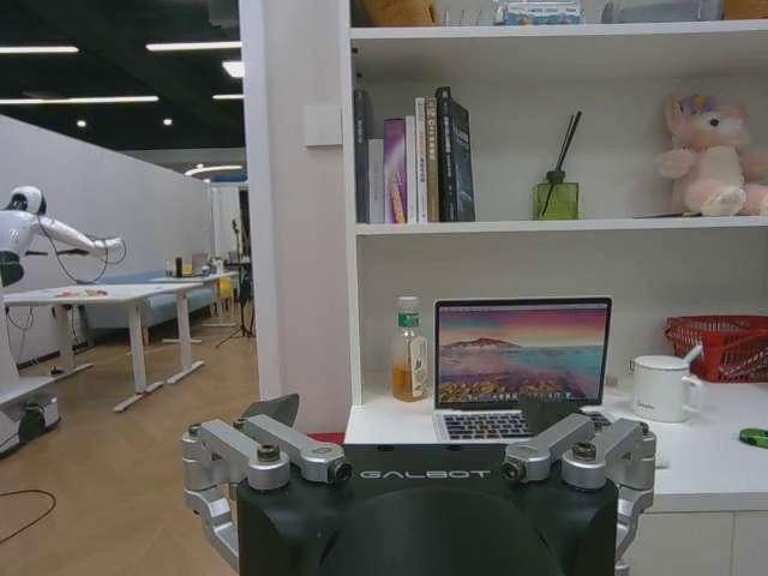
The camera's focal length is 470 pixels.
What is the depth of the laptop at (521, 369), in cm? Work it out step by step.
Physical size ≈ 29.6 cm
Endpoints: (435, 369), (604, 369)
Size in the image = 604 - 435 = 169 px
Depth = focal length · physical size / size in the image = 470 · 29.6 / 169 = 82.3 cm
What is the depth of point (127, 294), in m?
3.203
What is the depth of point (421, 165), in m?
0.910
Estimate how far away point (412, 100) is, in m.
1.066
